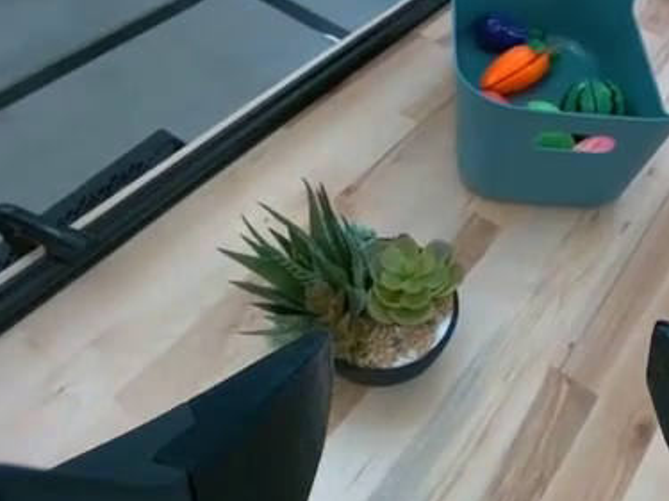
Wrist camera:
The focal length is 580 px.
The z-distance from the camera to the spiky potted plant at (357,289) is 343 mm.
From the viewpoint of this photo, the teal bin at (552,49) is 567 mm away.
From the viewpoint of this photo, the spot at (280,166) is 525 mm away.
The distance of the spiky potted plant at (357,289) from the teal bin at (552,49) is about 384 mm.
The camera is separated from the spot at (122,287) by 460 mm.
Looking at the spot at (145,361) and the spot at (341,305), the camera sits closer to the spot at (341,305).
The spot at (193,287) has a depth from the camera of 457 mm.
